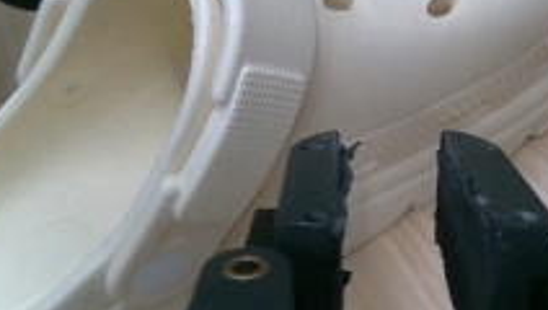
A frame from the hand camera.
Estimate, in the real 3D scene, the distance from the clog located at (226,83) to pixel (285,277). -> ~0.047 metres
Depth comparison between the clog located at (226,83) and pixel (350,19): which is farther? -> Pixel (350,19) is deeper.
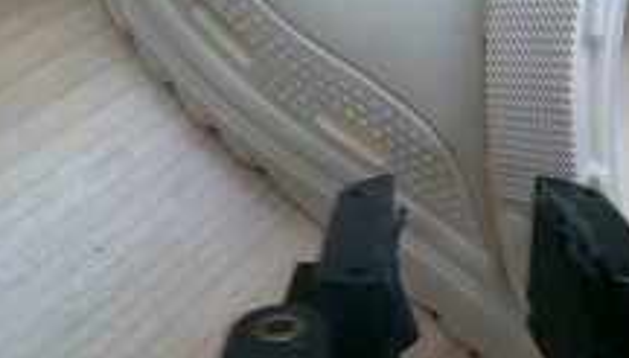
Estimate, in the real 3D scene, the distance from pixel (339,184) to the cream clog located at (540,91). -> ~0.056 metres
Depth comparison between the cream clog located at (540,91) and pixel (289,167): which is farther? -> Pixel (289,167) is deeper.
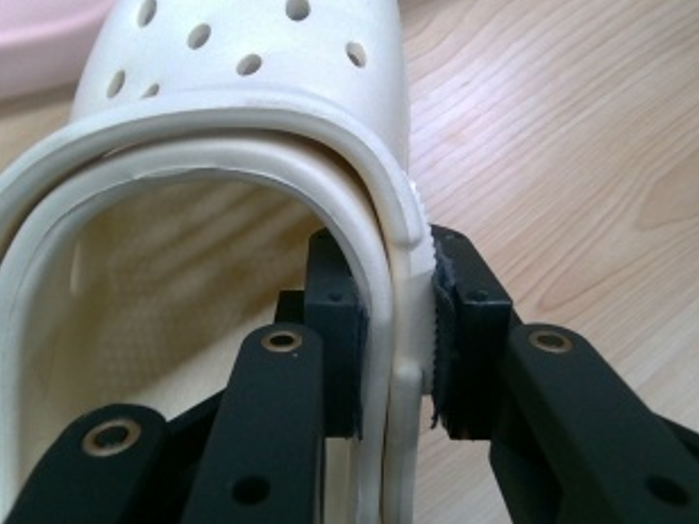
Estimate, in the real 3D scene, the distance from pixel (157,379) to the clog located at (243,55). -> ~0.126 metres
Depth comparison between pixel (125,291) and the clog located at (243,55): which is farther? -> Pixel (125,291) is deeper.
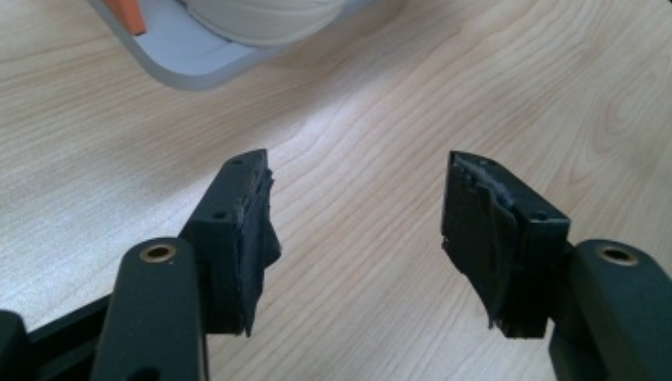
Estimate, in the real 3D scene, the distance from pixel (65,321) to pixel (646,221). -> ~0.350 metres
Depth comparison between pixel (399,163) and pixel (631,99): which is farther? -> Pixel (631,99) is deeper.
